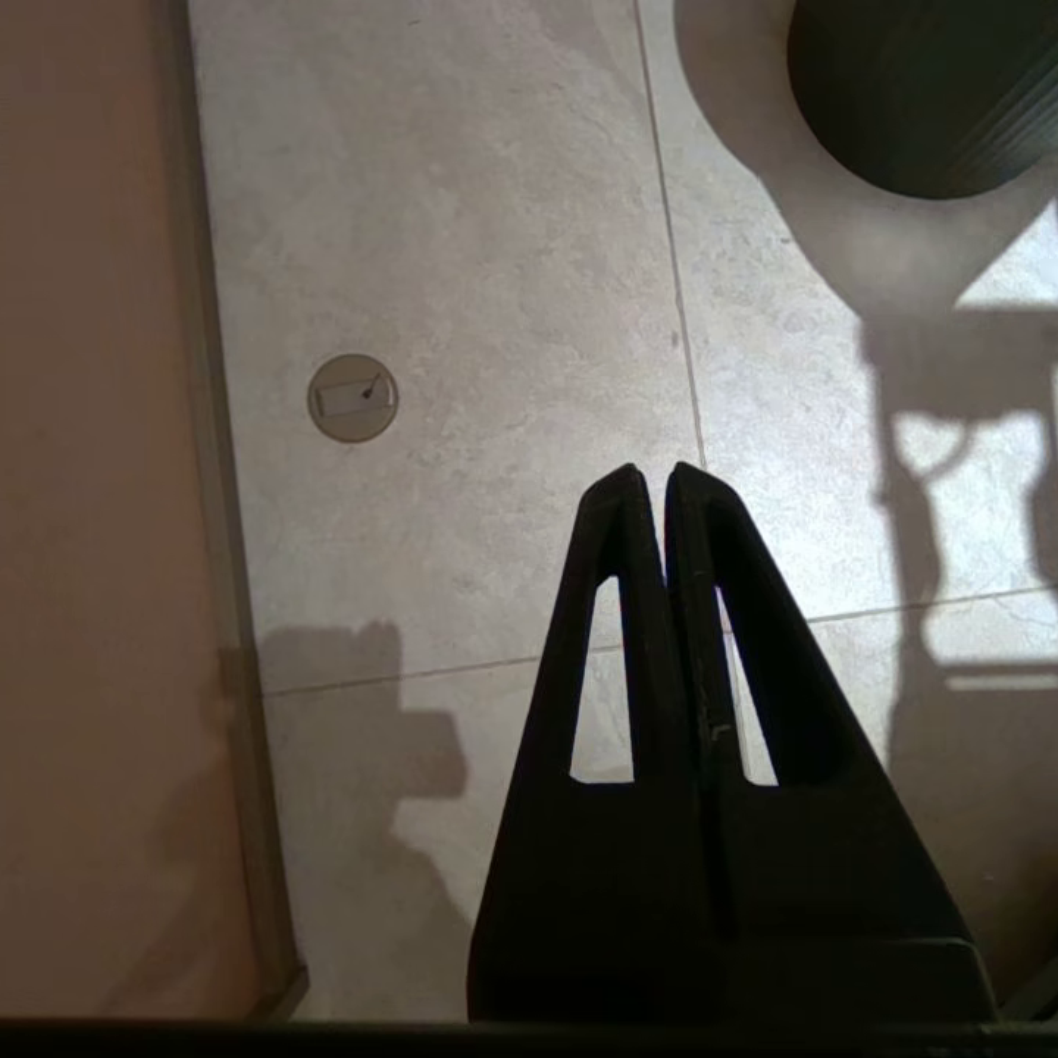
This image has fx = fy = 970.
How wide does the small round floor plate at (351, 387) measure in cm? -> 5.8
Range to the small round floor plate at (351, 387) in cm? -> 63.0
